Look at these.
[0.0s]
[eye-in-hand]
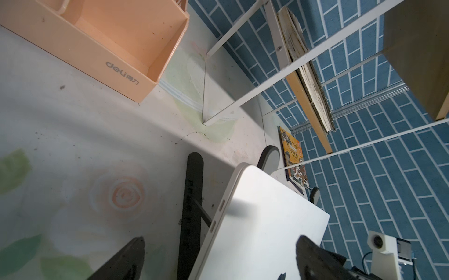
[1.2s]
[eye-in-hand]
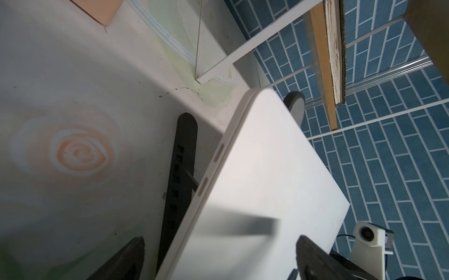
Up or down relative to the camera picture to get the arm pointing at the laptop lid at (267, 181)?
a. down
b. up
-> b.
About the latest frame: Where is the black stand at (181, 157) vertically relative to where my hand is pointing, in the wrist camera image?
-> 4 millimeters up
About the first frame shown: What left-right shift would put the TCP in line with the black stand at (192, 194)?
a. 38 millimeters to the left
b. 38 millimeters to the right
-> a.
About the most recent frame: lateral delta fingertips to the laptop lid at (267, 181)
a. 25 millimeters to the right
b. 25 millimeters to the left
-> a.
